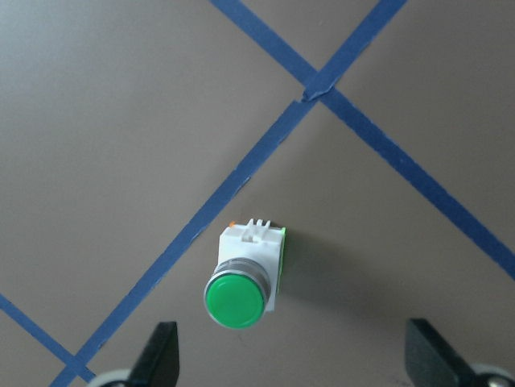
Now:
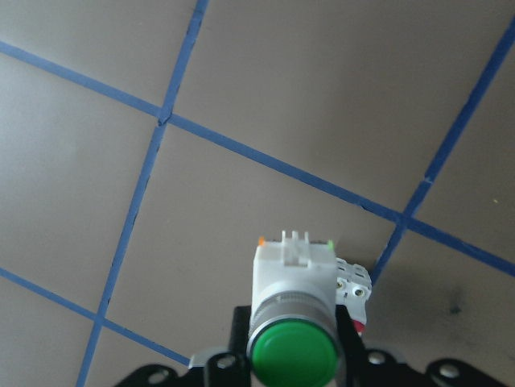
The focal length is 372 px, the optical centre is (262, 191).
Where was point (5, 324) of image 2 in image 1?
out of view
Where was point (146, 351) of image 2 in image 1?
out of view
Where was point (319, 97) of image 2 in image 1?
out of view
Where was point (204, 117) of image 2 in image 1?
[393, 116]
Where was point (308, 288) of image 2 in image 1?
moved
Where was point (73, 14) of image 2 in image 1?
out of view
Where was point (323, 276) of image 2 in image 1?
moved
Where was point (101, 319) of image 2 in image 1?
[80, 365]
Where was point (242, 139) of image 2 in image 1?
[443, 176]
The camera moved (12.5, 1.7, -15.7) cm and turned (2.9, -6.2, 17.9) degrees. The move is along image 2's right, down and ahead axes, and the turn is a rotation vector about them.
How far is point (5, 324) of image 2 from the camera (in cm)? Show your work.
Same point in image 1: out of view, so can't triangulate
Depth ≈ 43.7 cm
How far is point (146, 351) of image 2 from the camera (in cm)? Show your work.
Same point in image 1: out of view, so can't triangulate
Depth ≈ 40.9 cm
